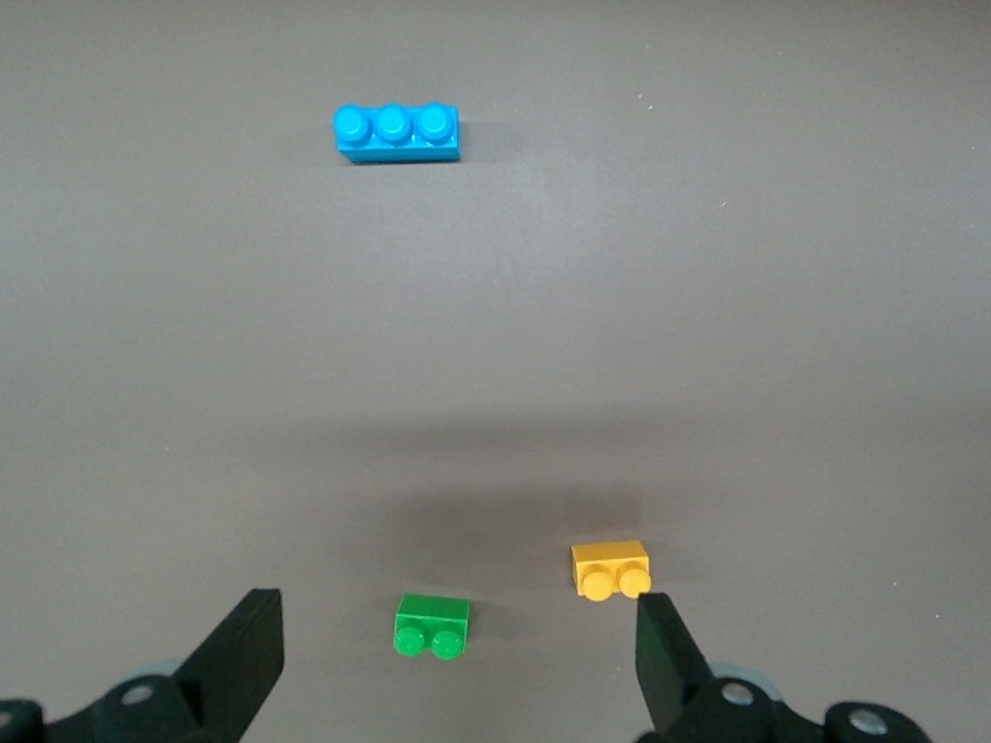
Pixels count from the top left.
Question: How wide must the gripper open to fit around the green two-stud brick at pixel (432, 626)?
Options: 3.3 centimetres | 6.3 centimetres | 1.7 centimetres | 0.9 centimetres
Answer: 6.3 centimetres

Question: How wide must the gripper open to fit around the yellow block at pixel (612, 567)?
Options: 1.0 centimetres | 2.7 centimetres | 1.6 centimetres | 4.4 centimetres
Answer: 4.4 centimetres

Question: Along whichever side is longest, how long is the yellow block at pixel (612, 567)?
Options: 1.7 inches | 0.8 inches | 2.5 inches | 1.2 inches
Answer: 2.5 inches

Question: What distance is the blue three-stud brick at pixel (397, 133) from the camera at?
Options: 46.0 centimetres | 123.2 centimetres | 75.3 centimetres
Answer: 46.0 centimetres

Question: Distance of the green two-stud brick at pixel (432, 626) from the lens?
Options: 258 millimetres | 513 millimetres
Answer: 513 millimetres

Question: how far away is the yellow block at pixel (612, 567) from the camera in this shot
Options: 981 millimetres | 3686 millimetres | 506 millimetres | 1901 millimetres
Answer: 506 millimetres

